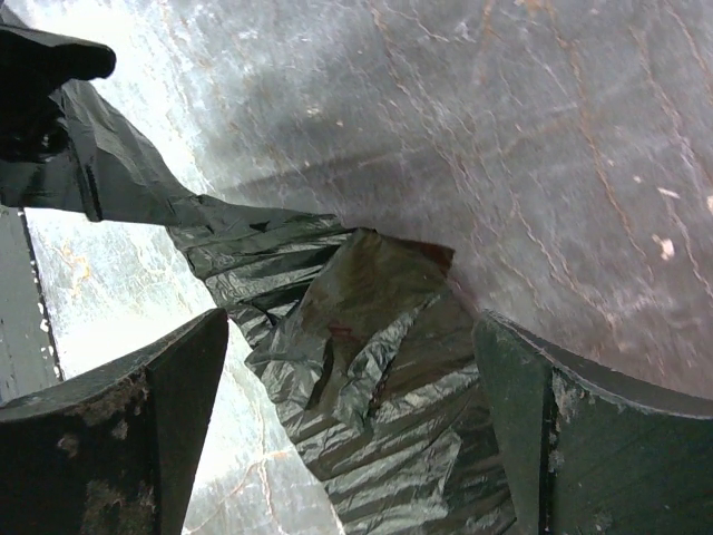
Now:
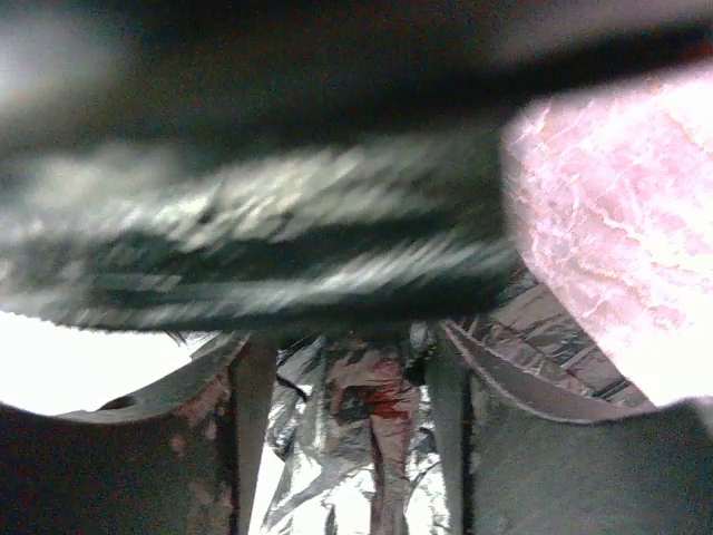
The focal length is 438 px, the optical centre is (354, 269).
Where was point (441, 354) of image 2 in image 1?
on the gripper
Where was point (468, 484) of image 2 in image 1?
on the gripper
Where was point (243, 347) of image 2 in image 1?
on the gripper
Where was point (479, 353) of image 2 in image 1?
on the gripper
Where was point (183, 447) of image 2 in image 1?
on the gripper
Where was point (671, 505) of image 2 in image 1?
on the gripper
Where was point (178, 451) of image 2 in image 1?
on the gripper
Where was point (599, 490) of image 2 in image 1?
on the gripper
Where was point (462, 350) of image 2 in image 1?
on the gripper
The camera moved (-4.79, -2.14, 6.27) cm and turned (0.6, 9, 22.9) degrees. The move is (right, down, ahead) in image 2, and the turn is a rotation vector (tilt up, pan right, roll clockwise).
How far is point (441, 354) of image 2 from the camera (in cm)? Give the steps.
Match in image 1: it moves with the camera, so can't triangulate
Estimated depth ≈ 11.9 cm
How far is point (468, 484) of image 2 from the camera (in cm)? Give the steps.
Match in image 1: it moves with the camera, so can't triangulate
Estimated depth ≈ 9.4 cm
